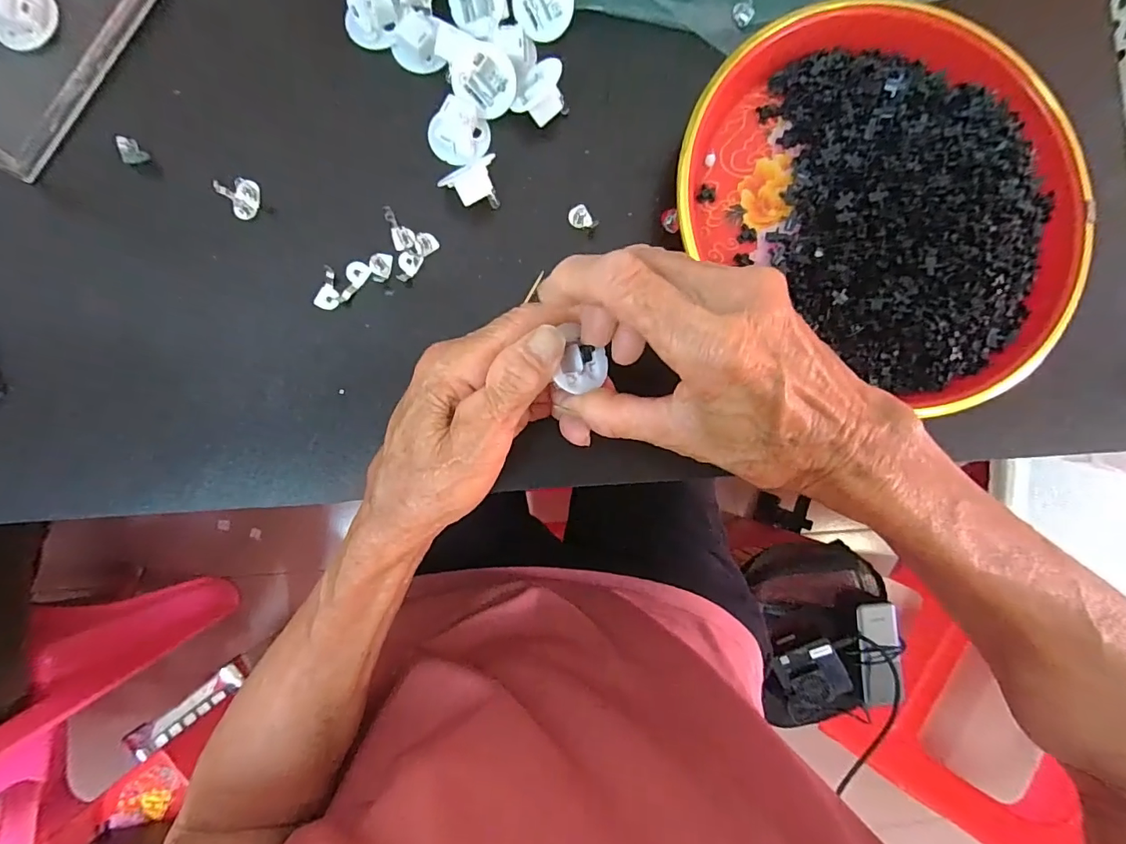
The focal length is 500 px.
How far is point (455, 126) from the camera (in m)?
0.258
